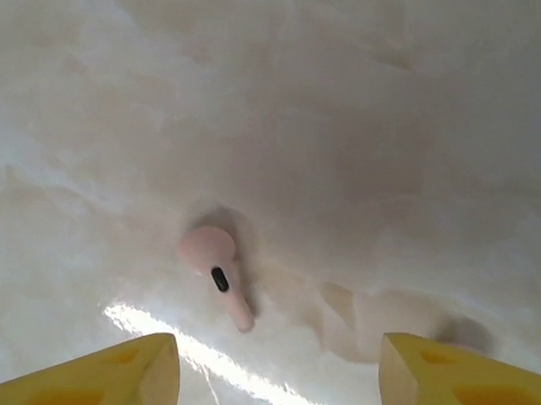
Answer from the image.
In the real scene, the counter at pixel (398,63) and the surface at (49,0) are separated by 107 mm, point to point.
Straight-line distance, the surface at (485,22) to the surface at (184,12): 84 mm.
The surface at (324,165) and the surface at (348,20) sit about 41 mm from each other.
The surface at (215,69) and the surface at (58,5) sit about 53 mm from each other.
